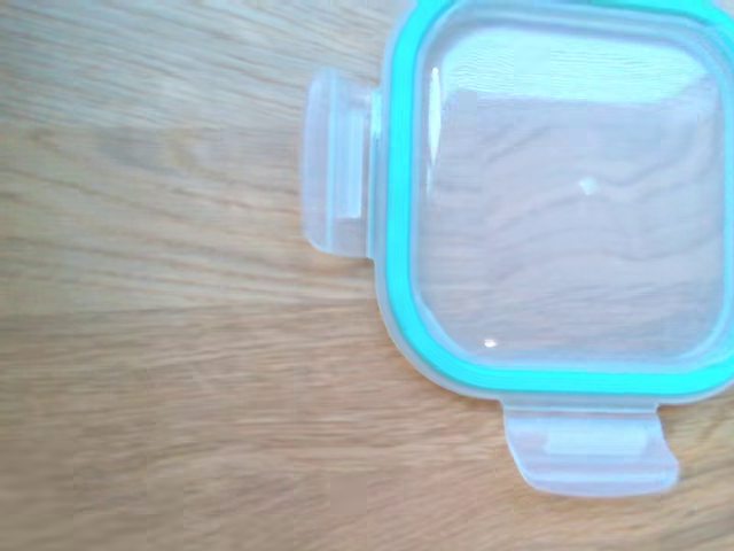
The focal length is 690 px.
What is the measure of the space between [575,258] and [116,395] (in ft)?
0.47

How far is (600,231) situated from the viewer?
0.22 m

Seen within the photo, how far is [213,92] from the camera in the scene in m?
0.20

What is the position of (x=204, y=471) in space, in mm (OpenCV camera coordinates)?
(-49, 54, 195)

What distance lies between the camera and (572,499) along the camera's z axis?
213mm

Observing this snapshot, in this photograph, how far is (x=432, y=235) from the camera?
0.690 ft

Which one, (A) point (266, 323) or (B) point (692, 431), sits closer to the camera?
(A) point (266, 323)

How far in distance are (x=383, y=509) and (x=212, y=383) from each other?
0.06 meters

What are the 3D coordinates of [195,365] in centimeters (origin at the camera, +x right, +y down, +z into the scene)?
(-5.2, 2.4, 19.6)

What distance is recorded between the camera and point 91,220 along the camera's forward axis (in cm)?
19.4

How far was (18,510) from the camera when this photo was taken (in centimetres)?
18.6

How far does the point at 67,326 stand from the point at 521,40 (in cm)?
16.0

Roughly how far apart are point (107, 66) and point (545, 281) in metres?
0.14

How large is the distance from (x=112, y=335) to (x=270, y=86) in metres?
0.09

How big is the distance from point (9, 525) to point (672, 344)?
20.1cm

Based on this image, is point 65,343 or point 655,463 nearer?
point 65,343

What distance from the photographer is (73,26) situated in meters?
0.20

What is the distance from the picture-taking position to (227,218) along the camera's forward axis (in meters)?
0.20

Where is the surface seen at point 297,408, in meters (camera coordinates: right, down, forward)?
(-0.023, 0.037, 0.200)

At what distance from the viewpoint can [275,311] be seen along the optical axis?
0.20 meters

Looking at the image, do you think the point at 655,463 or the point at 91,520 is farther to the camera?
the point at 655,463
